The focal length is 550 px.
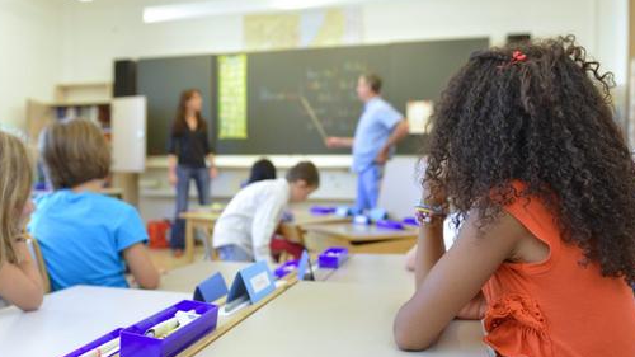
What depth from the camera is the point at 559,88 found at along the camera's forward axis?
0.96 m

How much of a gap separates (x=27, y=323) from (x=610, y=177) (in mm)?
1191

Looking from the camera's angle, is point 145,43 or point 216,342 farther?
point 145,43

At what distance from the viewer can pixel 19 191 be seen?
1.31 metres

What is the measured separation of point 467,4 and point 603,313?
520 cm

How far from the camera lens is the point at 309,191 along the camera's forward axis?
126 inches

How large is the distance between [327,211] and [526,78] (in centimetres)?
308

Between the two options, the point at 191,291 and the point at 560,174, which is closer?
the point at 560,174

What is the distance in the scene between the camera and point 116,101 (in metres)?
6.20

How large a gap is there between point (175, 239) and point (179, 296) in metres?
4.69

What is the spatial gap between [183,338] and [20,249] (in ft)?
2.26

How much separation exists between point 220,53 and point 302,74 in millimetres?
1004

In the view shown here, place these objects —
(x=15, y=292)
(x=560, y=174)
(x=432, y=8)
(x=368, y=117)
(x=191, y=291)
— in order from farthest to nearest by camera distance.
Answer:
(x=432, y=8) > (x=368, y=117) > (x=191, y=291) > (x=15, y=292) > (x=560, y=174)

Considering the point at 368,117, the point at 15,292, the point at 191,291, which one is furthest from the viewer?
the point at 368,117

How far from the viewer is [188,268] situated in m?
2.09

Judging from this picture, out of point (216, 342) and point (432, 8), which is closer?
point (216, 342)

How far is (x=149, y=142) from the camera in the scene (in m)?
6.40

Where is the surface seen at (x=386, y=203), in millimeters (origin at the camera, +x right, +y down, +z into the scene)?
(468, 172, 3781)

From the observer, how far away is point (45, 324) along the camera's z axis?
117 cm

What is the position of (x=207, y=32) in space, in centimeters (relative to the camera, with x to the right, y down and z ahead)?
(-128, -170, 629)

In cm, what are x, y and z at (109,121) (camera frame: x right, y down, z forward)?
(-249, -68, 644)

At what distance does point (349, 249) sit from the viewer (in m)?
2.88

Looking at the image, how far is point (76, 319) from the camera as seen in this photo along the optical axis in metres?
1.21
